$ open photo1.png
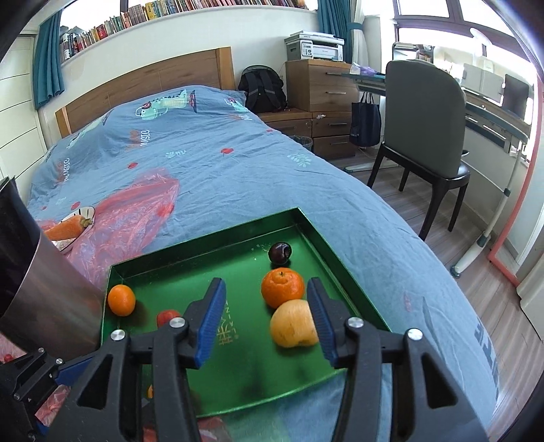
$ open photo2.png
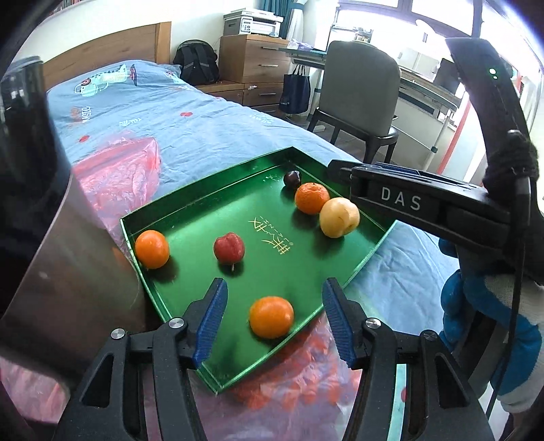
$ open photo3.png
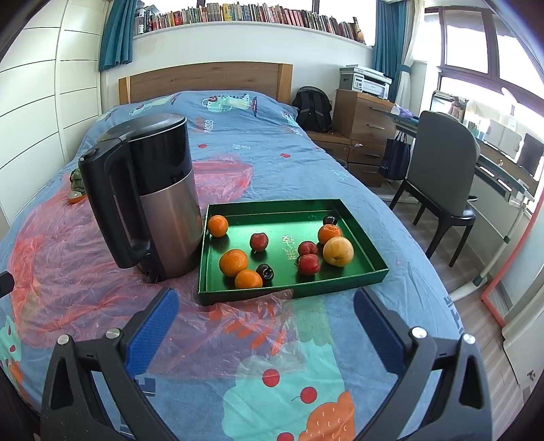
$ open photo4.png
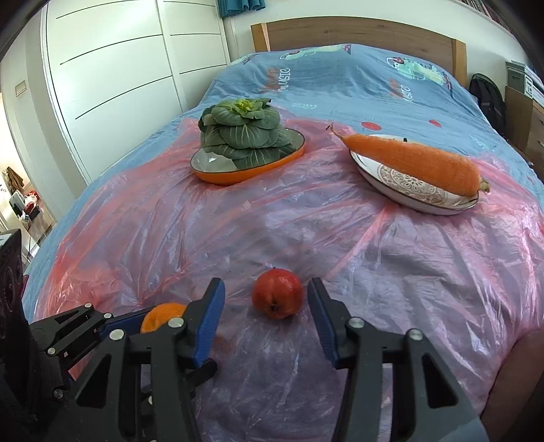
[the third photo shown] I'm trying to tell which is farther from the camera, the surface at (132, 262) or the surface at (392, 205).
The surface at (392, 205).

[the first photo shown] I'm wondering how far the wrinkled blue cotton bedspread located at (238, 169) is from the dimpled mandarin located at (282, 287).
Roughly 36.1 centimetres.

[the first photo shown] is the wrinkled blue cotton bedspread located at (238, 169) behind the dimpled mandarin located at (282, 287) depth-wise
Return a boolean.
True

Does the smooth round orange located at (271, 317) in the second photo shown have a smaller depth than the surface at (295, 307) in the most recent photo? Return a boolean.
False

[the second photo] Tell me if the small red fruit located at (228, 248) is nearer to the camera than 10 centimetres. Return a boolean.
False

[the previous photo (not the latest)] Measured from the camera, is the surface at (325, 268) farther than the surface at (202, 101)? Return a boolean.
False

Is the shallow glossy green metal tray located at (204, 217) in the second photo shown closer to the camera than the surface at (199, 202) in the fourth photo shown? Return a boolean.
False

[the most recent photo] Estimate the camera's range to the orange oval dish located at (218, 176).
Roughly 24.3 centimetres.

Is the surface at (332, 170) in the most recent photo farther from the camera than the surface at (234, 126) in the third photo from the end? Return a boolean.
False

